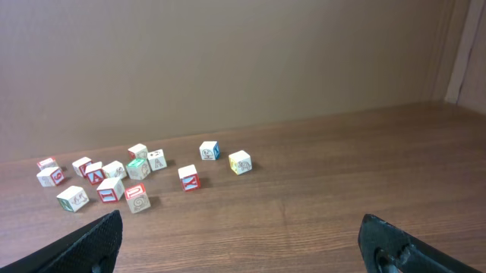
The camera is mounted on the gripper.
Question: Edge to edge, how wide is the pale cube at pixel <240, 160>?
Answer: About 4.1 centimetres across.

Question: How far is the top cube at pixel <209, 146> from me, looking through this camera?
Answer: It's roughly 50.7 centimetres from the lens.

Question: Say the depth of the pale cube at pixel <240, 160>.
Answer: Around 44.9 centimetres.

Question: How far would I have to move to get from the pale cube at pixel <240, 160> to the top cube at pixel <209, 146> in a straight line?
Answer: Just about 8.8 centimetres.

